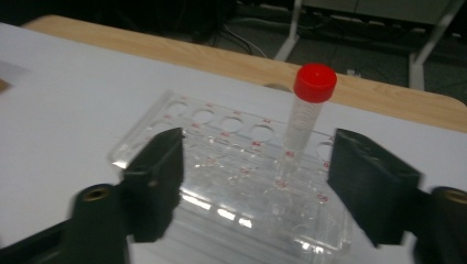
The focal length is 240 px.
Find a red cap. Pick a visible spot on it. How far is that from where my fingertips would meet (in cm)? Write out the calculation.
Where the fingertips would meet: at (252, 145), depth ≈ 11.2 cm
Red cap: at (316, 78), depth ≈ 12.3 cm
Ahead = object depth - fingertip depth = 12.3 - 11.2 = 1.1 cm
Right of the fingertips ≈ 3.4 cm
Down from the fingertips ≈ -3.4 cm
Distance = √(ahead² + right² + down²) = √(1.1² + 3.4² + (-3.4)²) = 4.9 cm
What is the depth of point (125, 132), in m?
0.271
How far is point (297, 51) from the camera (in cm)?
153.7
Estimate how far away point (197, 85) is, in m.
0.326
